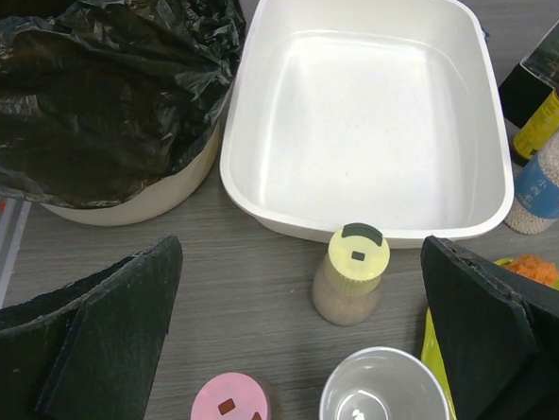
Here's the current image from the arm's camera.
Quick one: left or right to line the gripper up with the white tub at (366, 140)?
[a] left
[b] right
b
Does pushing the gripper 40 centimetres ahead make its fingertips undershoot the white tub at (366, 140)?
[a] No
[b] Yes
a
